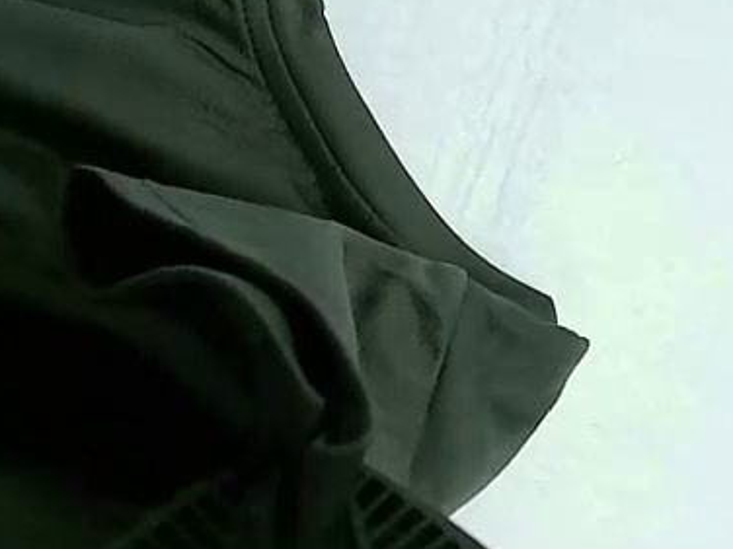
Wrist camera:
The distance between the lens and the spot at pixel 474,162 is 26.6 centimetres.
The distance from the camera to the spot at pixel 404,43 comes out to 26.3 centimetres.
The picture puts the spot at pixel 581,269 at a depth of 27.1 centimetres.
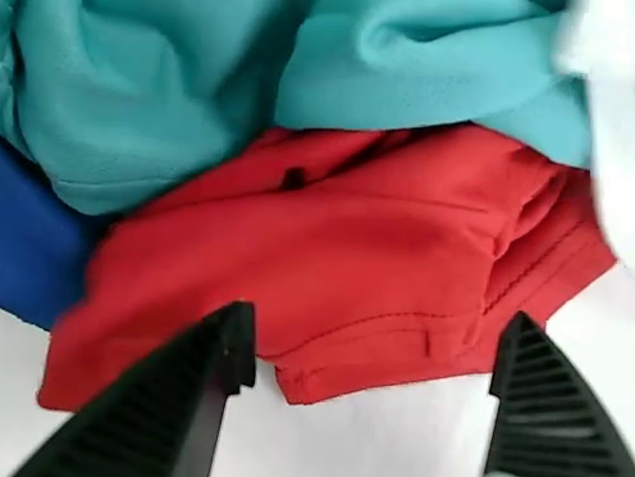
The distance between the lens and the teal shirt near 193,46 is 14.4 centimetres.
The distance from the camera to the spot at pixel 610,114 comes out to 14.2 centimetres.
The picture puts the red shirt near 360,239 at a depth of 13.7 centimetres.
